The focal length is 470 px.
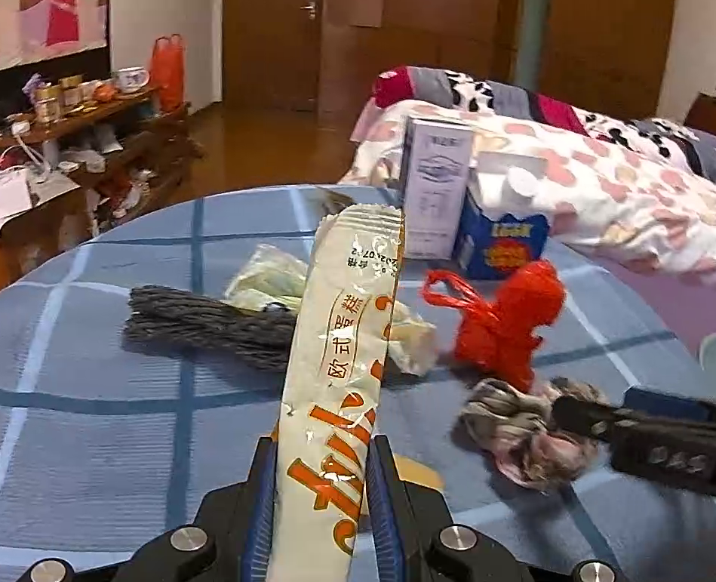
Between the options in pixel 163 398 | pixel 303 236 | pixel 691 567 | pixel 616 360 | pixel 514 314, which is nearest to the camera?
pixel 691 567

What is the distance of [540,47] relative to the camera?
2.969 m

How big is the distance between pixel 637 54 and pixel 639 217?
3121mm

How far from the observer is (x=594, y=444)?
221 mm

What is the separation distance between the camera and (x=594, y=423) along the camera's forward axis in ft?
0.618

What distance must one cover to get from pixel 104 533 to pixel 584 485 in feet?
0.845

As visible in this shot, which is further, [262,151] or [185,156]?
[262,151]

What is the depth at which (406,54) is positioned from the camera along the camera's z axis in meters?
3.023

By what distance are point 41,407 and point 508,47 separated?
339.1 centimetres

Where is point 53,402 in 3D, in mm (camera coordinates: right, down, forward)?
(-182, 64, 230)

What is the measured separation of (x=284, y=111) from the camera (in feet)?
12.271

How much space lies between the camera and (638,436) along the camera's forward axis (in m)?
0.146

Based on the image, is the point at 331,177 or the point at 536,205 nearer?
the point at 536,205

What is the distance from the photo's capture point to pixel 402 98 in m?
1.620

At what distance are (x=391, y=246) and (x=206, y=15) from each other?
400.3 centimetres

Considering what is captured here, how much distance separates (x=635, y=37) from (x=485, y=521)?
395.2 cm

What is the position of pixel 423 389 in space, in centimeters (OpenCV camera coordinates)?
(4.2, 6.2, 28.8)

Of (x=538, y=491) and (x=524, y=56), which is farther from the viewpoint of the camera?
(x=524, y=56)

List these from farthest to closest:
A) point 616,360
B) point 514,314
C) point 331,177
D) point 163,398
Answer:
1. point 331,177
2. point 616,360
3. point 514,314
4. point 163,398

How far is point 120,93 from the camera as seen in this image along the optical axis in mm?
1494

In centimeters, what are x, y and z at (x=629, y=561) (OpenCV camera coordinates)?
(14.6, 13.4, 18.1)

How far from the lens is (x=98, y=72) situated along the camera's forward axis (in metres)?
1.621

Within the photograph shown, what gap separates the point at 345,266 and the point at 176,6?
134.57 inches
